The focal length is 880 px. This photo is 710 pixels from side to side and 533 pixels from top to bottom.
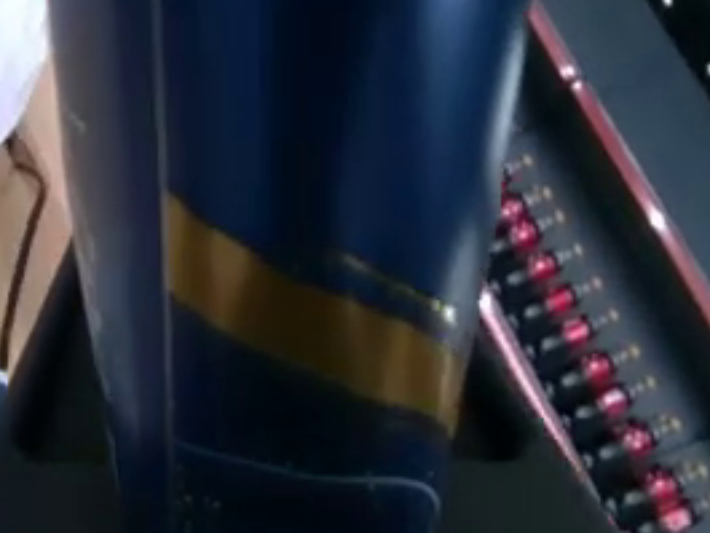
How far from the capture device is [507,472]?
82 mm

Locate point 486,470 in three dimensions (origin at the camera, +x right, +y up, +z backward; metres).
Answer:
(0.011, -0.018, -0.082)

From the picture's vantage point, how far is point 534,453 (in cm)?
8.5

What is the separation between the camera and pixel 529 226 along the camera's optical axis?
6.297ft

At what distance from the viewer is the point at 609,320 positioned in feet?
6.222

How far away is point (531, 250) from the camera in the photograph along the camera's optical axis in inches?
74.82

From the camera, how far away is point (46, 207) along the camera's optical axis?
499 mm

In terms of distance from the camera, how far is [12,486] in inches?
2.78

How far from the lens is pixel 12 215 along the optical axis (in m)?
0.440

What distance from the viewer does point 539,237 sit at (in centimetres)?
191.6
